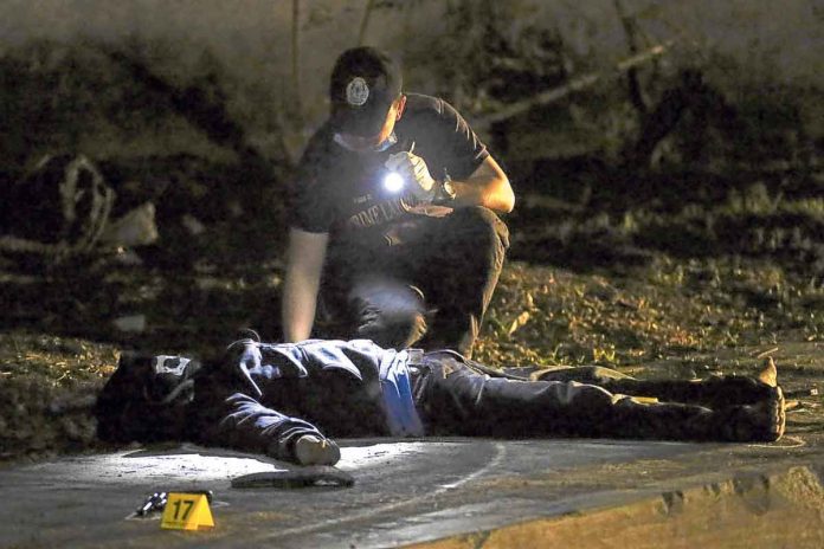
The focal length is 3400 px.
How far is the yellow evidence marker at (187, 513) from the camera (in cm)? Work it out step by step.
Edge pixels: (160, 519), (214, 518)
Physical span parallel to the image plane ≈ 11.5 cm
Span in pixels = √((214 − 160)² + (519 − 518)²) = 54 px
Depth = focal length × physical span / span in pixels = 3400 × 11.5 / 54 = 724.1 cm
